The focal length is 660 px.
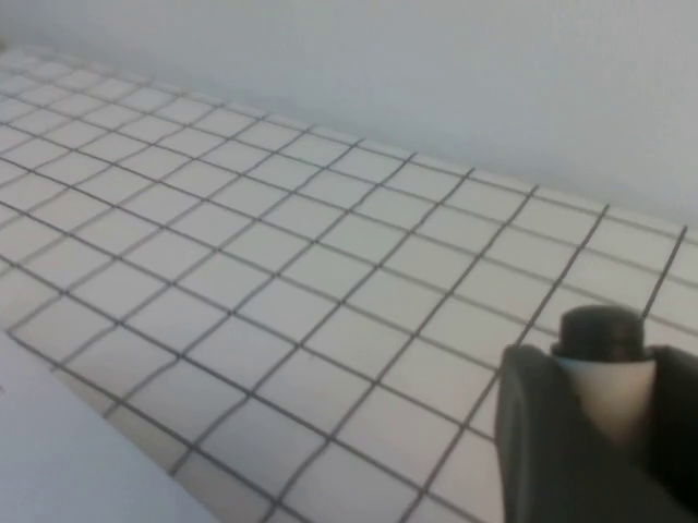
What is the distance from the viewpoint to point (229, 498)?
278mm

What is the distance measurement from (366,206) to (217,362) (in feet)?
0.551

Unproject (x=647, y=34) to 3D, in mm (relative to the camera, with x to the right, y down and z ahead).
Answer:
(174, -133, 376)

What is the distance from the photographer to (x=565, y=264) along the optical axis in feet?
1.328

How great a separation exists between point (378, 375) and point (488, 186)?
0.202m

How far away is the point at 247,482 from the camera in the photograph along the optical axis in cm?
28.5

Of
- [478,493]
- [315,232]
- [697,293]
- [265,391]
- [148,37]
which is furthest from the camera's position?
[148,37]

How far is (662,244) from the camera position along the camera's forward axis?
0.416 meters

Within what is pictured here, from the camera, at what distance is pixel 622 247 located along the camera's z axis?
415 millimetres

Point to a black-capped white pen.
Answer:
(599, 332)

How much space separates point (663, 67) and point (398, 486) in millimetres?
282

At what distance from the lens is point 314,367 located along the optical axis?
0.338 metres

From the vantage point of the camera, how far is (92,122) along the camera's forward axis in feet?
1.931

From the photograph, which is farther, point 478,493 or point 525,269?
point 525,269

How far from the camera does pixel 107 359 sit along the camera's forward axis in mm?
349

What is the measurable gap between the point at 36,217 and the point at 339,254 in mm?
218

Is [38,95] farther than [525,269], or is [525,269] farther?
[38,95]

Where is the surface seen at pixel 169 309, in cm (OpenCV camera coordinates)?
(-9.8, 2.4, 37.9)
